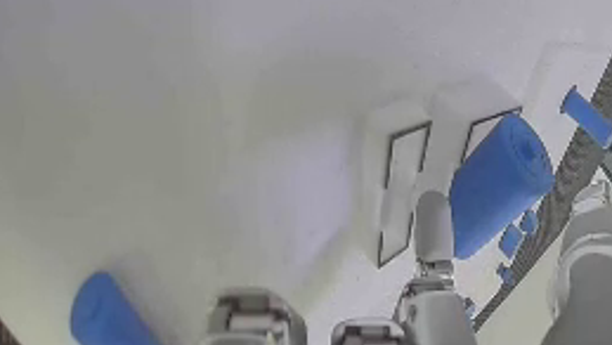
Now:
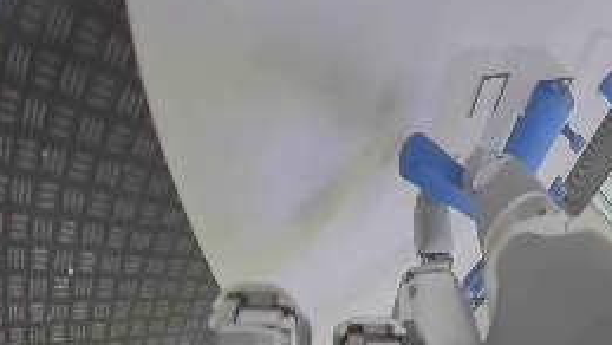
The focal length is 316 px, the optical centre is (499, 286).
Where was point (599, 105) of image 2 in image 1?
[563, 126]
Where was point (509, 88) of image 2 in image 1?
[438, 140]
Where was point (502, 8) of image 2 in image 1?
[411, 42]
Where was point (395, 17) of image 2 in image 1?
[254, 96]
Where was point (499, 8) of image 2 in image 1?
[408, 43]
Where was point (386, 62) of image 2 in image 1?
[258, 154]
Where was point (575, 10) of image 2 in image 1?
[517, 25]
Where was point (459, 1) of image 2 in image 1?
[344, 48]
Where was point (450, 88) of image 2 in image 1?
[359, 157]
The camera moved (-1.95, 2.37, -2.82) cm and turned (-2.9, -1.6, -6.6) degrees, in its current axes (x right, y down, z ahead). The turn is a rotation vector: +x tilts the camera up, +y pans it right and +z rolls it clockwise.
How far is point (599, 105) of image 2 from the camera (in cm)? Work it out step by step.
Match in image 1: (563, 126)
Lens distortion: too large to triangulate
Depth: about 28.2 cm
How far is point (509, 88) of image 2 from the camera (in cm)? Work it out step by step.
Match in image 1: (438, 140)
Lens distortion: too large to triangulate
Depth: about 14.2 cm
